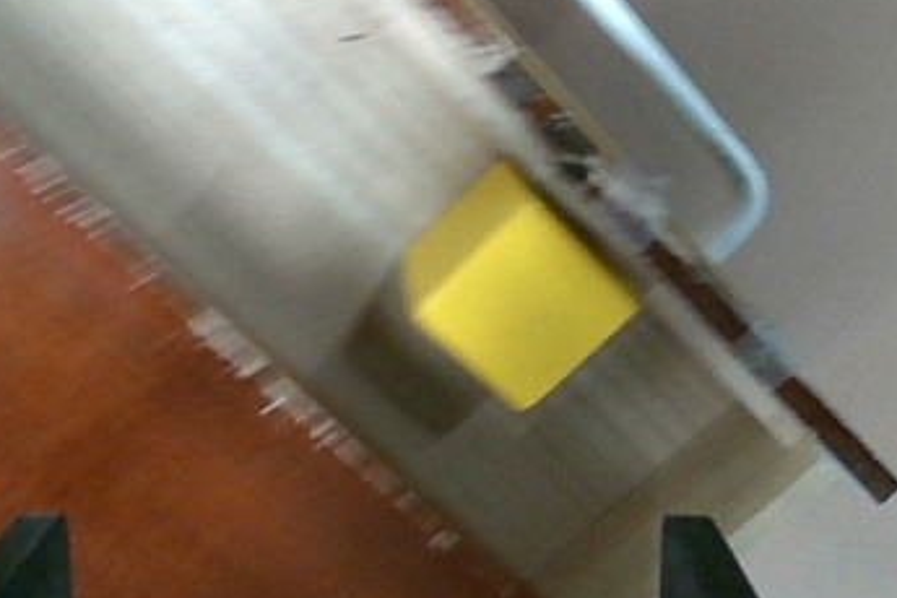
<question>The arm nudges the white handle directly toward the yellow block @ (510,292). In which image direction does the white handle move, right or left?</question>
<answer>left</answer>
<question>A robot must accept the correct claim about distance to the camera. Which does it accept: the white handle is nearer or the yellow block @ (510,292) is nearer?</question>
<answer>the yellow block is nearer</answer>
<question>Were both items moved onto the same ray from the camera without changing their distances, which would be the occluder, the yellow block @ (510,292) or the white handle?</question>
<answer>the yellow block</answer>
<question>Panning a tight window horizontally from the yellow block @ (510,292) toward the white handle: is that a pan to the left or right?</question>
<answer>right</answer>
